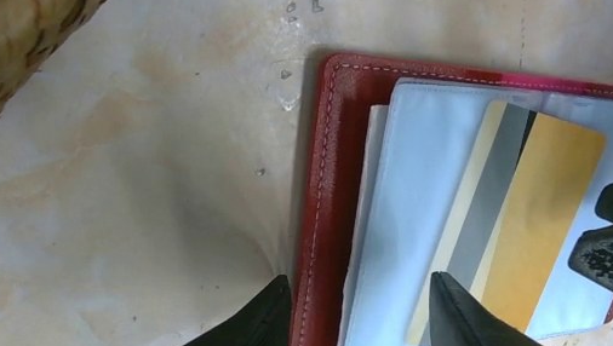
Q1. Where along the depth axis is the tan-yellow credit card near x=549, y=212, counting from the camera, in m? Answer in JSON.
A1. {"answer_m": 0.173}

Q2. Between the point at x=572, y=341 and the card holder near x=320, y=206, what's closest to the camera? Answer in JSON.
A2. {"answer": "card holder near x=320, y=206"}

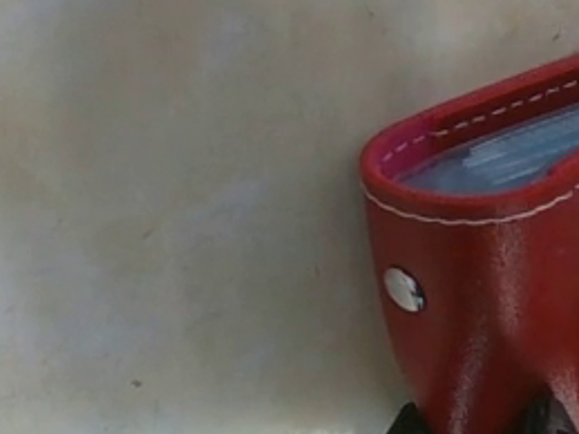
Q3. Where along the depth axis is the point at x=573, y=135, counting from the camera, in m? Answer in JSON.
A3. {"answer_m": 0.126}

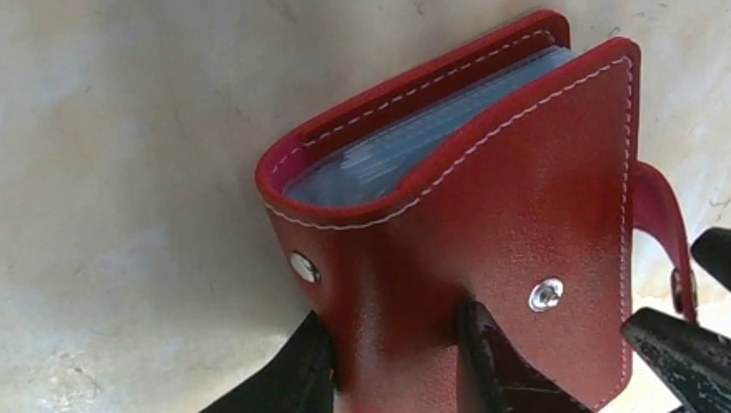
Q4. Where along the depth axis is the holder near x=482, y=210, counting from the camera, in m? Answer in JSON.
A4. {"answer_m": 0.127}

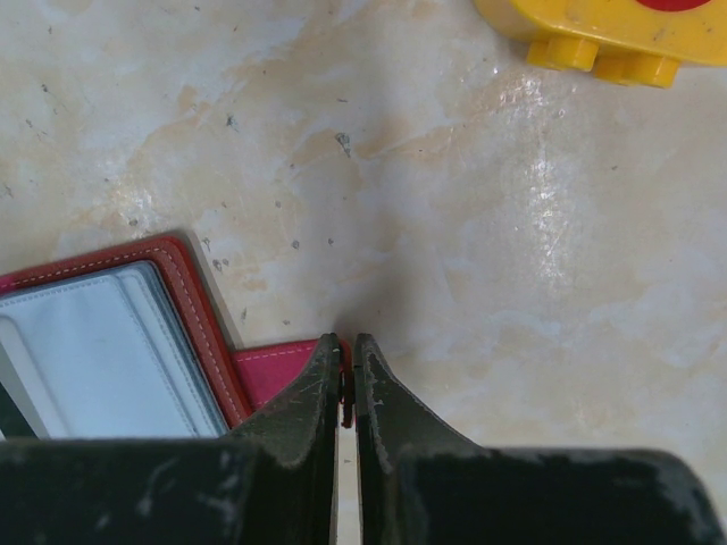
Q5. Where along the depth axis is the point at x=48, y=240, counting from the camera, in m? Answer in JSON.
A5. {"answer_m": 0.148}

